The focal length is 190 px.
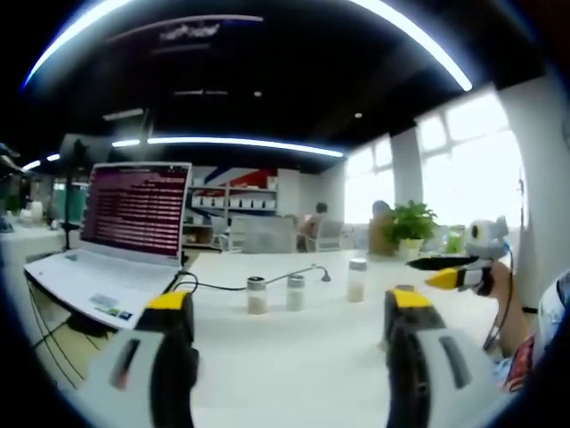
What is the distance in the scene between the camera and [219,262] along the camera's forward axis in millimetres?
893

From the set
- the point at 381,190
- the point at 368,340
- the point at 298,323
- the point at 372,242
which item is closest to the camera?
the point at 368,340

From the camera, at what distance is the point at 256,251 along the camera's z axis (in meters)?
1.65

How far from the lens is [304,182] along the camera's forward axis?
5673mm

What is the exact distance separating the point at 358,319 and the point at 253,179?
5.22 m

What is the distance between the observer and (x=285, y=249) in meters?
1.63

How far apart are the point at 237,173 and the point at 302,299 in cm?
521.8

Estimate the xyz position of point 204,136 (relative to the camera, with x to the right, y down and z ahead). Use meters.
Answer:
(-1.681, -1.461, 3.186)

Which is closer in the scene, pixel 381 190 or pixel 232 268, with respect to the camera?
pixel 232 268

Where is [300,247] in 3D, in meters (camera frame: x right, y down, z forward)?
(0.202, 0.684, 3.494)

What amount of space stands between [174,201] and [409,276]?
2.865 ft

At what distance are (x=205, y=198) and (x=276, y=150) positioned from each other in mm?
2369

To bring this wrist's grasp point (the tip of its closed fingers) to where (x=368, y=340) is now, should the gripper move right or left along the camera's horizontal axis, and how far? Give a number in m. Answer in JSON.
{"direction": "right", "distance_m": 0.159}

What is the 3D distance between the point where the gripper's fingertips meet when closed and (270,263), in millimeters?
864

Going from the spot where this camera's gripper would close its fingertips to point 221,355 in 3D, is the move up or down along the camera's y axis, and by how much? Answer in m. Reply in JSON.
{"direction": "down", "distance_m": 0.196}

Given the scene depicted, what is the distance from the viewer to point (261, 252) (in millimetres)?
1656

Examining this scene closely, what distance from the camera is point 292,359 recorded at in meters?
0.24

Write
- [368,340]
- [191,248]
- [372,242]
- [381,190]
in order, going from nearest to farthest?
1. [368,340]
2. [372,242]
3. [381,190]
4. [191,248]

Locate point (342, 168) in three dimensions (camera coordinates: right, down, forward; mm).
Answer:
(1370, -1127, 4651)

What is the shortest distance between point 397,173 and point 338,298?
306.4 cm

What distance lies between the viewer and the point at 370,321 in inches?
14.00

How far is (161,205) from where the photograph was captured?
356 millimetres

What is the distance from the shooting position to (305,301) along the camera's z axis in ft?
1.61

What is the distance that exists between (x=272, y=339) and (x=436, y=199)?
2837mm

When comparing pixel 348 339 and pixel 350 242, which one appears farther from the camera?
pixel 350 242

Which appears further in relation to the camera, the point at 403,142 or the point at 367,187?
the point at 367,187

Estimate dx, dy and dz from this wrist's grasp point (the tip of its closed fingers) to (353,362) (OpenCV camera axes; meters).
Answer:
(0.109, 0.203, 0.098)
